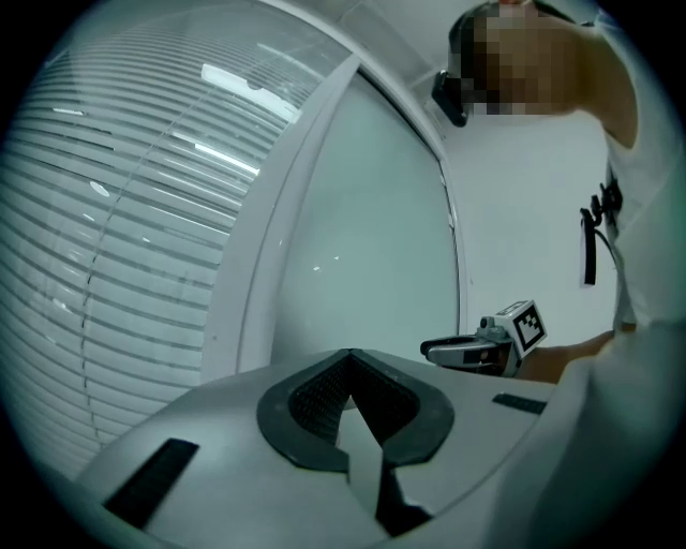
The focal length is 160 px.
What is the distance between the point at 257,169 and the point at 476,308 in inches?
46.41

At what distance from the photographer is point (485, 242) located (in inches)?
33.65

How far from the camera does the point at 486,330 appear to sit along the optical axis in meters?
0.22

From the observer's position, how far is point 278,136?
0.26 metres

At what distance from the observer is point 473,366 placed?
0.19 m

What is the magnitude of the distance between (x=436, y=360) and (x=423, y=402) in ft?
0.70

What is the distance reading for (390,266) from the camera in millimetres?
497

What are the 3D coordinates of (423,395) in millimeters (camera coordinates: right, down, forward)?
(36, 55, 58)

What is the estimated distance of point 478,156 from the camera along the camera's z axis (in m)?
0.95

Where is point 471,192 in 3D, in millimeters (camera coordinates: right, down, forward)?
(967, -620, 981)

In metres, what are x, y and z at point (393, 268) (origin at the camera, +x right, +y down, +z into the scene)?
(0.157, -0.015, 0.506)

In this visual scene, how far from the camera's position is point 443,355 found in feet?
0.70

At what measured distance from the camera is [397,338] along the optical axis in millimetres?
473

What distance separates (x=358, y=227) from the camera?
0.43 meters
